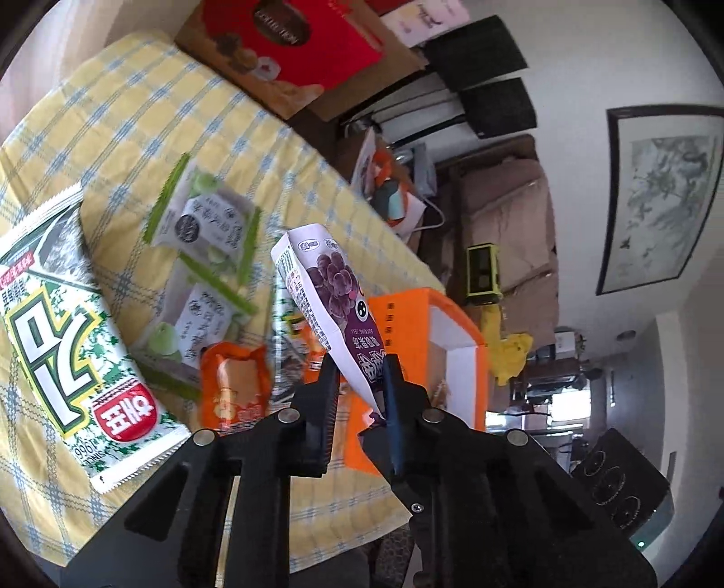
Determine the distance from point (186, 135) to point (426, 344). Answer in cm.
It comes to 25.4 centimetres.
In this image, which is closer: point (186, 135) or point (552, 400)?
Pretty sure it's point (186, 135).
How far away from the viewer does point (464, 253) sit? Answer in cm.
71.2 centimetres or so.
Straight-line distance, point (552, 400) to point (333, 66)? Answer in cm.
It comes to 425.9 centimetres.
distance from camera to point (495, 268)? Answer in cm.
Maybe 64.6 centimetres.
Which has the lower depth value, point (333, 66) or point (426, 344)?
It looks like point (426, 344) is nearer.
What's the distance between point (495, 268) and point (562, 345)? Answer in cm.
Around 245.1 centimetres, point to point.
Give me the range from the camera to point (562, 345). Answer in cm.
Close to 226.9 centimetres.
